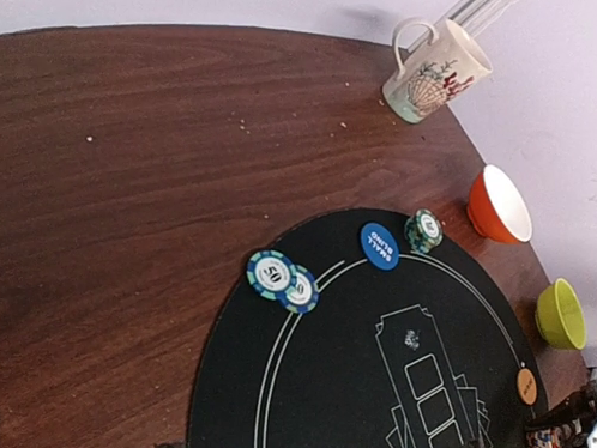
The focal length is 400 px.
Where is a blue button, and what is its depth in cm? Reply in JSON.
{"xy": [379, 243], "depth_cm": 38.7}
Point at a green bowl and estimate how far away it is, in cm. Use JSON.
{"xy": [560, 320], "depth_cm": 49.1}
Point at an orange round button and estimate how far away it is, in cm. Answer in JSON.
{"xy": [525, 380], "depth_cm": 45.9}
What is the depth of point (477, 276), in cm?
48.1
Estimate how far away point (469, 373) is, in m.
0.399
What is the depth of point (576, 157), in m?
0.592
